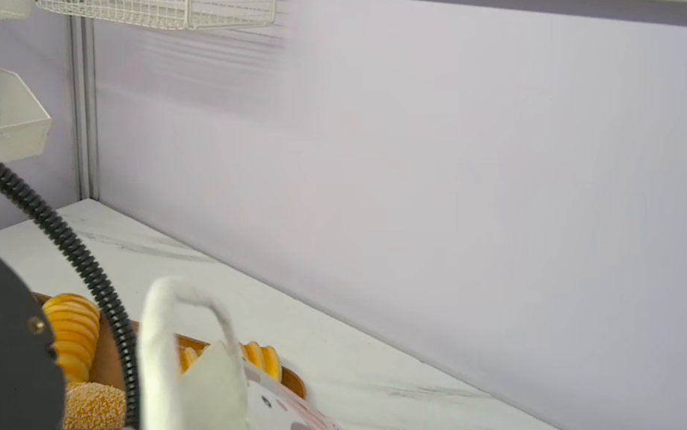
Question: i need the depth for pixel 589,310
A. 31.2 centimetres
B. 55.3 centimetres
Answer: B.

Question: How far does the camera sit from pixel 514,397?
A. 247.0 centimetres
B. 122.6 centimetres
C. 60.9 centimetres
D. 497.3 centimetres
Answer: C.

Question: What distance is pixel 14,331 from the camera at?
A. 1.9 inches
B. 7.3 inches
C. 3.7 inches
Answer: C.

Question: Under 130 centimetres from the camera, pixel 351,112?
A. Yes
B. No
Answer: A.

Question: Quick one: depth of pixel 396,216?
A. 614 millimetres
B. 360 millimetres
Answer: A.

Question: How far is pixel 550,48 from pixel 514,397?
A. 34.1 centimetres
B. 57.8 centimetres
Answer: A.

